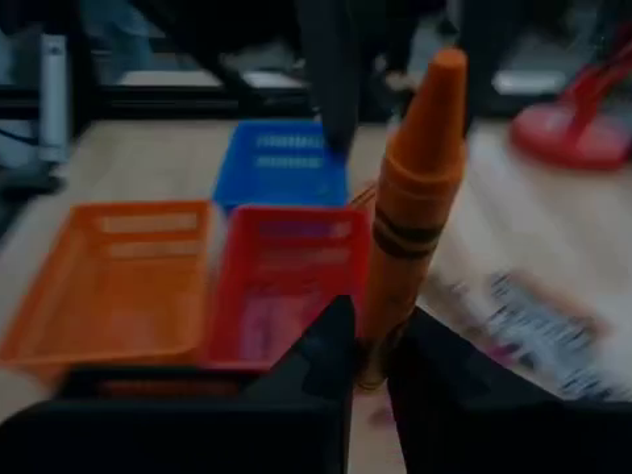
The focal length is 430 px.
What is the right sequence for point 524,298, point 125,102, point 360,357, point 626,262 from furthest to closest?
point 125,102, point 626,262, point 524,298, point 360,357

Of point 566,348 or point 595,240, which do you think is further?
point 595,240

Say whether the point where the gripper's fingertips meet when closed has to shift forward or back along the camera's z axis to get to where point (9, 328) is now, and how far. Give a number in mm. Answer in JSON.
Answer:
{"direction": "forward", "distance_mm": 146}

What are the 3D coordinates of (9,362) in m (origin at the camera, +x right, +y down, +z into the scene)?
(-0.170, 0.070, 0.240)

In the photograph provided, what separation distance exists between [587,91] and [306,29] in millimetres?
551

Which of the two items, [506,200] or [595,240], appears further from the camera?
[506,200]

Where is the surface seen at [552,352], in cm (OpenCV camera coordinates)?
(17.5, 8.5, 31.0)

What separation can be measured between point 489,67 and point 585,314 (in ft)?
1.032

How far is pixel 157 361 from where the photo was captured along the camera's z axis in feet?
0.808

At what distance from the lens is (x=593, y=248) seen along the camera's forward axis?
412mm

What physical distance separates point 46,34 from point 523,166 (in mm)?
593

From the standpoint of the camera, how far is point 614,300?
0.359m

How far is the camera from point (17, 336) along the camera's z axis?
0.259m

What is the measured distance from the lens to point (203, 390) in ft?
0.812

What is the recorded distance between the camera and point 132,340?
0.315 meters

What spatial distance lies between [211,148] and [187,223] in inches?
7.80

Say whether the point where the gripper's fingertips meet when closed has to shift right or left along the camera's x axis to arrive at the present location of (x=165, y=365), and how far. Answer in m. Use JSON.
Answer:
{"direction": "left", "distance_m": 0.099}

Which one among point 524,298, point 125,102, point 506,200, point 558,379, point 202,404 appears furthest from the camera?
point 125,102

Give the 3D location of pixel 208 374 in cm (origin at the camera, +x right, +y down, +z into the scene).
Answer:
(-6.0, 7.7, 24.1)

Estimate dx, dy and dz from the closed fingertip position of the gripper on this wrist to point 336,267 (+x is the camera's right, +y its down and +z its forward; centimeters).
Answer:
(0.4, 0.8, 26.6)

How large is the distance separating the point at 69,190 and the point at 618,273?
1.811 feet

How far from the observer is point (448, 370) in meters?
0.066

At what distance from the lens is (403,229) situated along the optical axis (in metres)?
0.061

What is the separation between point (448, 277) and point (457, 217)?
0.092 metres

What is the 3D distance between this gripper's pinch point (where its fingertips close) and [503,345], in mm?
248

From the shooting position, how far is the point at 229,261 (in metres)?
0.312

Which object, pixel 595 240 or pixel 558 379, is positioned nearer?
pixel 558 379
